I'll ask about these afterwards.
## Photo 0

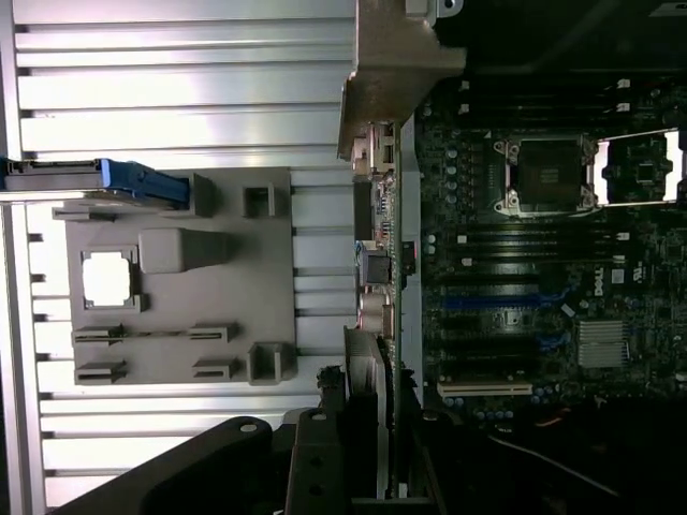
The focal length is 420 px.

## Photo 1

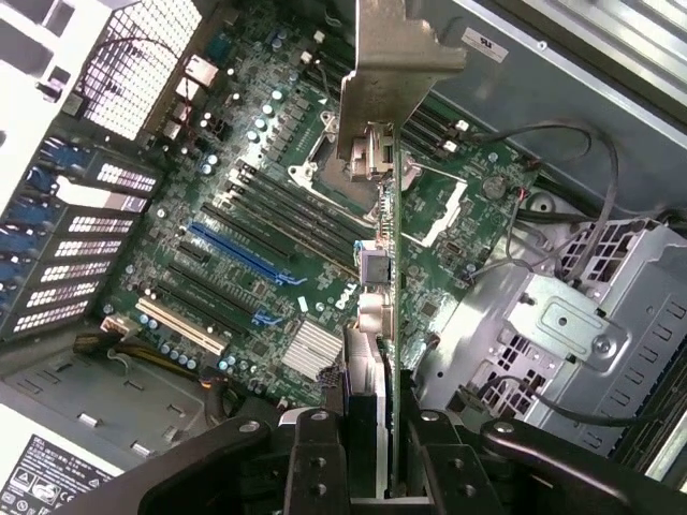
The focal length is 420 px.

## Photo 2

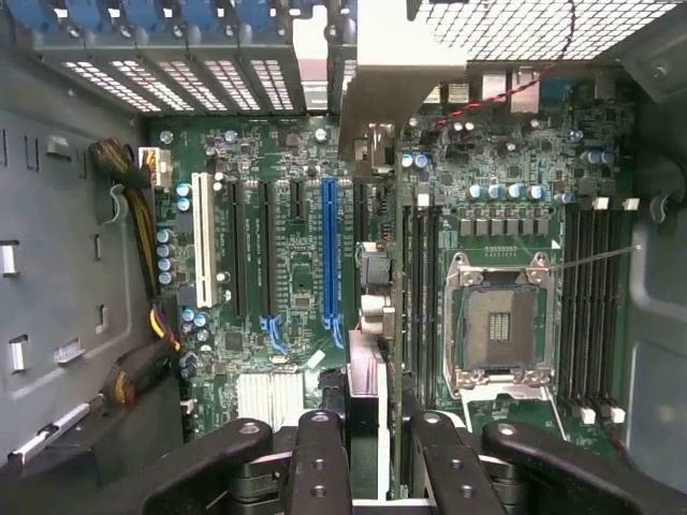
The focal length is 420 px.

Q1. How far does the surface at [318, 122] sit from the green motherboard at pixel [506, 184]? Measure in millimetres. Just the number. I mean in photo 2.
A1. 131

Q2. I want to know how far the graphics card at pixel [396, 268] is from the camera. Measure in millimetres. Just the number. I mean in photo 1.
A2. 128

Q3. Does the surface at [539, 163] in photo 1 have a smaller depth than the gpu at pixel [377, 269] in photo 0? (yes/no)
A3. no

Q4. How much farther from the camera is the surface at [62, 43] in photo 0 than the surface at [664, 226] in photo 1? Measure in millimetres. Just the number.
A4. 95

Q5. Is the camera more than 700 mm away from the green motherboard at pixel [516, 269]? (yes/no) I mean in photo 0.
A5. no

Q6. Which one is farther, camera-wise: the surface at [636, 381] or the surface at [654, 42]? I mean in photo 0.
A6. surface at [636, 381]

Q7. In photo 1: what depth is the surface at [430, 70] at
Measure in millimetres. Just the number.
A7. 92

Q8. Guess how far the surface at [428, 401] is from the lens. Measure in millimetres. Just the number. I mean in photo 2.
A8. 292

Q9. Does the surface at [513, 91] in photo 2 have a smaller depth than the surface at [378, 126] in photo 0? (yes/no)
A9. no

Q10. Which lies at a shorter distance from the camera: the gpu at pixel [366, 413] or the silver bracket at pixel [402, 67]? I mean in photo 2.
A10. silver bracket

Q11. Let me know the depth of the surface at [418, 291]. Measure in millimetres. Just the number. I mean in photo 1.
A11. 384

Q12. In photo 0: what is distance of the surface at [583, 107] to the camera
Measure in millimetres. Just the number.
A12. 383

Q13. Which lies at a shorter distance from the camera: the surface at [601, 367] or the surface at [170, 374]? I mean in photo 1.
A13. surface at [601, 367]

